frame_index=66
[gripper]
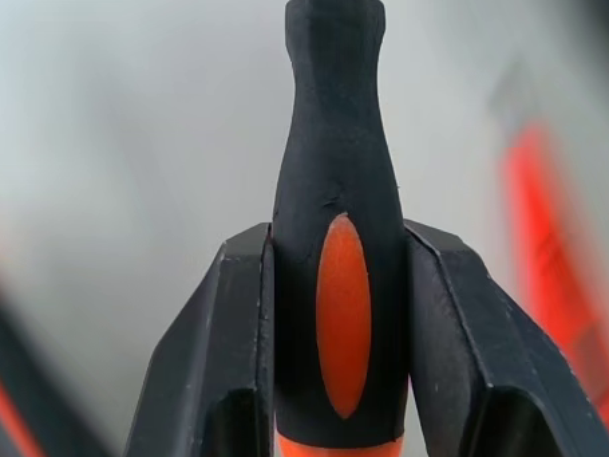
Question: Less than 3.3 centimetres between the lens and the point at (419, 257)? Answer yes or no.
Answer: no

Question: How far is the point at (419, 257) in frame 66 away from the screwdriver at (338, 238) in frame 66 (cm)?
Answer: 1.3 centimetres

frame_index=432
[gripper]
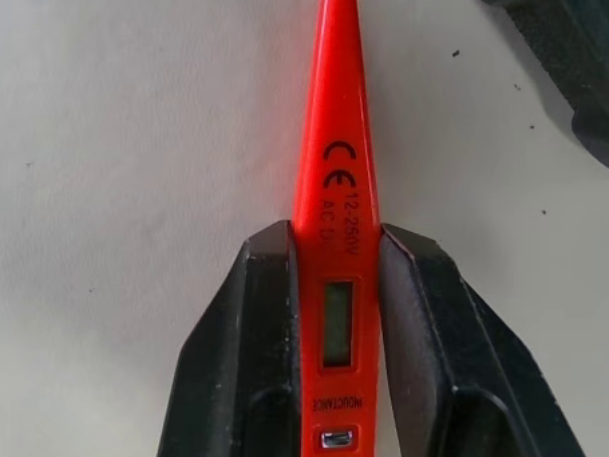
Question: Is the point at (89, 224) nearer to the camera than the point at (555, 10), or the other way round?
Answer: the point at (555, 10)

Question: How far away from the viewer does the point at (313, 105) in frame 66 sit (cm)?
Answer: 8.1 centimetres

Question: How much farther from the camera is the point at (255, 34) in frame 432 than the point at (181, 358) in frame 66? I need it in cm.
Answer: 2.8 centimetres

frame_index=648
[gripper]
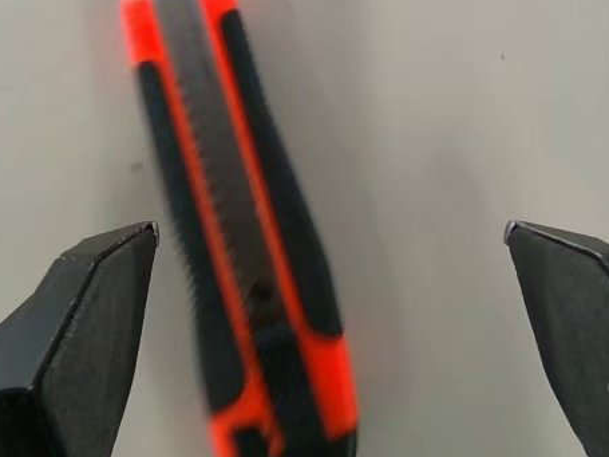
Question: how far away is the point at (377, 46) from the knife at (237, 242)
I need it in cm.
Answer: 6.0 centimetres

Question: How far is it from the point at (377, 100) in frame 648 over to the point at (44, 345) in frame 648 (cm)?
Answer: 9.8 centimetres

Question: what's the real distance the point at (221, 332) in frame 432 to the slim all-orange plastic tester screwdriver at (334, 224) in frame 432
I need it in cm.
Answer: 3.0 centimetres

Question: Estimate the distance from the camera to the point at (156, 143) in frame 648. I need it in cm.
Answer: 11.8 centimetres

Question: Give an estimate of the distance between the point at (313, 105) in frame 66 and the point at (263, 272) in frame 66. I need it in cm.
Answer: 2.7 centimetres

